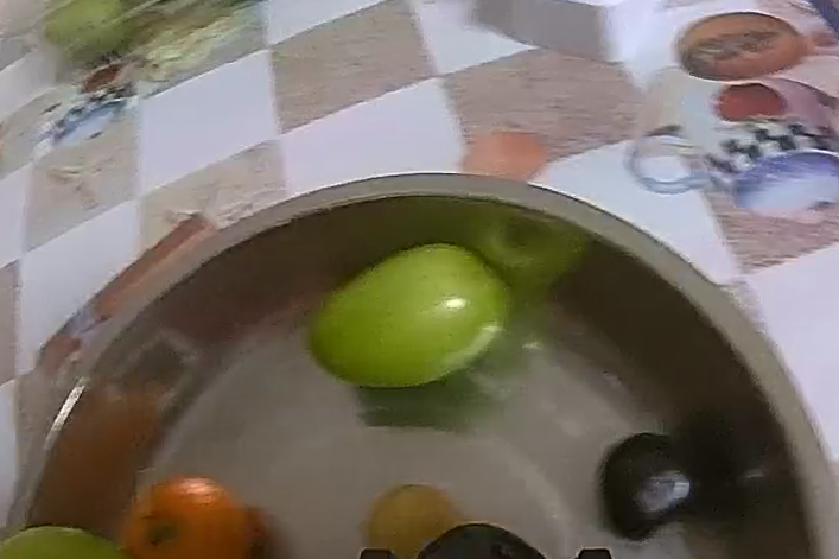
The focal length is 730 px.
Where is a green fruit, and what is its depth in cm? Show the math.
Pixel: (424, 311)
Edge pixels: (325, 368), (495, 273)
Size in pixels = √((495 - 325)² + (368 - 273)²) = 195 px
Physical size ≈ 5.3 cm
Depth = focal length · physical size / size in pixels = 730 · 5.3 / 195 = 19.8 cm
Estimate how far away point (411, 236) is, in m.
0.210
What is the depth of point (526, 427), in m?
0.203
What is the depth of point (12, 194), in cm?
29.8
